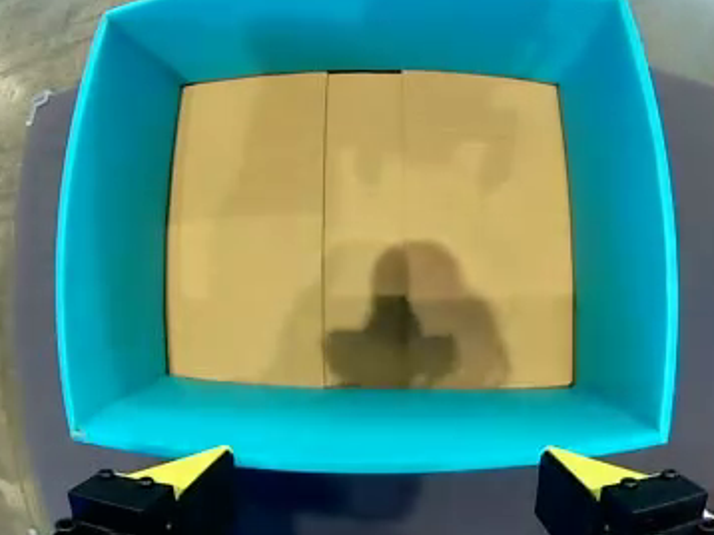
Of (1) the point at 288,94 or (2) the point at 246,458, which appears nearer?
(2) the point at 246,458

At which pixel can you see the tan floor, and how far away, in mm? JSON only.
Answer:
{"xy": [503, 216], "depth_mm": 334}

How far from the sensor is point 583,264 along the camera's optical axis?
1.015 feet

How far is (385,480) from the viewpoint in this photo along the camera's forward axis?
0.331 meters

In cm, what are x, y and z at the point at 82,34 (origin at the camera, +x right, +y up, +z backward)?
(-113.4, 96.2, -126.1)

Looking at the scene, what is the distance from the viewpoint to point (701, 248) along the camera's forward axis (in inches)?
12.68

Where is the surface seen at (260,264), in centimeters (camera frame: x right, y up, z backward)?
(-8.1, 0.3, -34.6)

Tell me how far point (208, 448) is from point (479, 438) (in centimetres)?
15.4

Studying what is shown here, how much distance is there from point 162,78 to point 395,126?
0.215m

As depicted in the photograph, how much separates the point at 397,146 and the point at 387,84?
60 mm

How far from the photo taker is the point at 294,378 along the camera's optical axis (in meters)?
0.338

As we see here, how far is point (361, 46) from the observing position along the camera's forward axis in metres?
0.313

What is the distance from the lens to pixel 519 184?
33.5 cm

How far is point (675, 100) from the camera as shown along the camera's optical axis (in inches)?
13.14

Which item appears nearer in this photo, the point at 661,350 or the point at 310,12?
the point at 661,350

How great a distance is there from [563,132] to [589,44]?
0.301 feet

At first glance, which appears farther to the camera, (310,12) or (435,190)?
(435,190)

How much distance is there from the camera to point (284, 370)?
339mm
